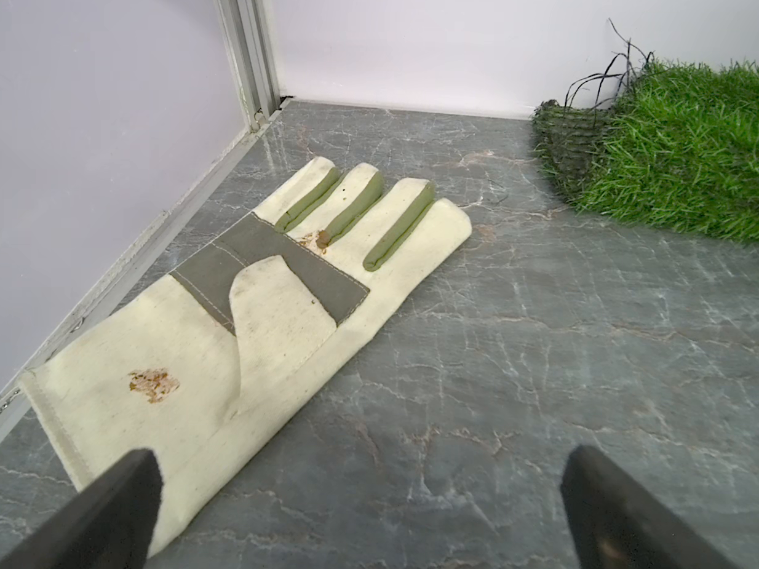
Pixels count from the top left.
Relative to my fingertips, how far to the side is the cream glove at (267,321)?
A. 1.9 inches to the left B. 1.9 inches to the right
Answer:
A
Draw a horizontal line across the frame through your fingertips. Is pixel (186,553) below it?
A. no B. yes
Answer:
B
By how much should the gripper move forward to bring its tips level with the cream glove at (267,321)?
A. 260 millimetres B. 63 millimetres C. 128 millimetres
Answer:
C
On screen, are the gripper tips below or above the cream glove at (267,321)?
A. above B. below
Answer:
B
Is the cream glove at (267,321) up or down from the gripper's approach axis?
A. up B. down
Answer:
B
